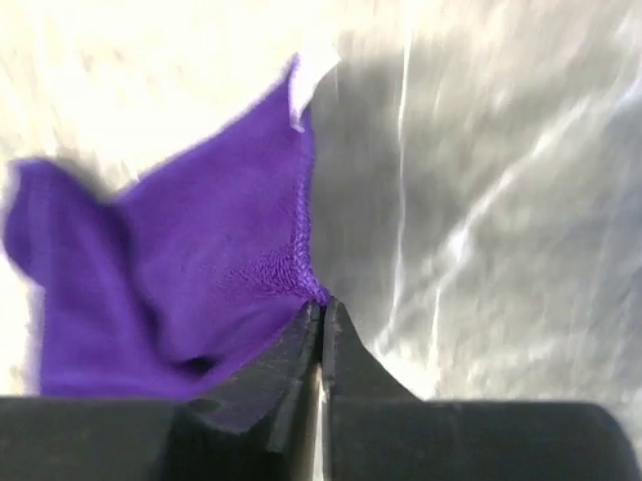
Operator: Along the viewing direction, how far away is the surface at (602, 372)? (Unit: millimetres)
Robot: I'd estimate 219 millimetres.
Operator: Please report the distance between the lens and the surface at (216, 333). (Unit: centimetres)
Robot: It's roughly 24.9 centimetres from the lens.
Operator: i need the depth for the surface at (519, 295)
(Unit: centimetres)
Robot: 22.5 centimetres, roughly.
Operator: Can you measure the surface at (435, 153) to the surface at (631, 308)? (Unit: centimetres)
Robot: Just about 10.9 centimetres.
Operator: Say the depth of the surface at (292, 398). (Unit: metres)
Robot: Maybe 0.080 metres.
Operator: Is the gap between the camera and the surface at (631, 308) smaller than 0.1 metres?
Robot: no
